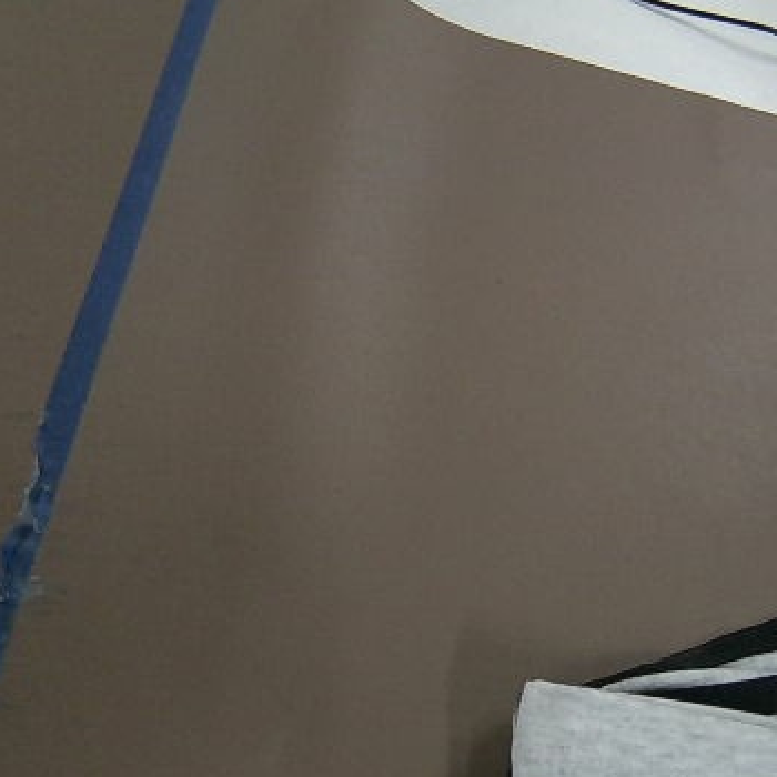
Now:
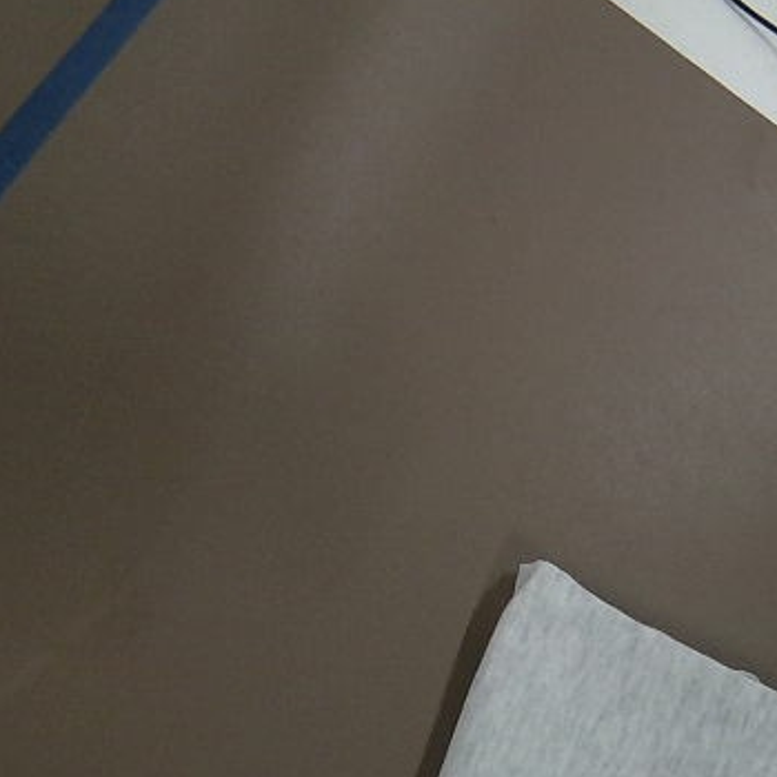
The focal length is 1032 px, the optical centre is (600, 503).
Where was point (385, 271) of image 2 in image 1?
[421, 360]
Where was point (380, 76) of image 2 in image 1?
[358, 193]
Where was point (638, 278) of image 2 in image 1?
[646, 284]
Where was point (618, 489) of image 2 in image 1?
[694, 478]
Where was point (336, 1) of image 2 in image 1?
[298, 143]
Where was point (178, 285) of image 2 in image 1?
[252, 436]
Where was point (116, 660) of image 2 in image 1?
[311, 775]
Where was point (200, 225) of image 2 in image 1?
[252, 378]
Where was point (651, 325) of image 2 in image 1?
[673, 321]
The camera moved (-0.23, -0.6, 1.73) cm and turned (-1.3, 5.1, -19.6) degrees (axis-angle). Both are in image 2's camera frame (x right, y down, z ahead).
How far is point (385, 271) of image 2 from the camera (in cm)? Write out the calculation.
In image 1: (421, 360)
Lens distortion: small
With the camera's turn undone = (421, 360) rotated by (1.3, -5.1, 19.6) degrees = (390, 265)
Disparity in y = 265 − 271 = -6 px, too small to triangulate
Estimated depth ≈ 31.6 cm
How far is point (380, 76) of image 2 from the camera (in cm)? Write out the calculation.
In image 1: (358, 193)
Lens distortion: small
With the camera's turn undone = (358, 193) rotated by (1.3, -5.1, 19.6) degrees = (385, 80)
Disparity in x = 385 − 380 = 5 px, too small to triangulate
Estimated depth ≈ 33.4 cm
